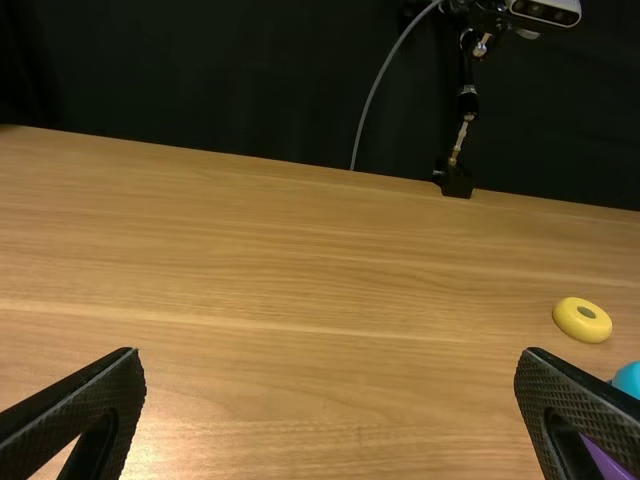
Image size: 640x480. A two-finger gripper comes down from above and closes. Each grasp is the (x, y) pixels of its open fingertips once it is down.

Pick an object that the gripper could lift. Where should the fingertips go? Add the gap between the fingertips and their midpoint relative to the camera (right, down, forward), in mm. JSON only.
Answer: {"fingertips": [[542, 304], [617, 347]], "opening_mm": 70, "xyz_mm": [245, 83, 372]}

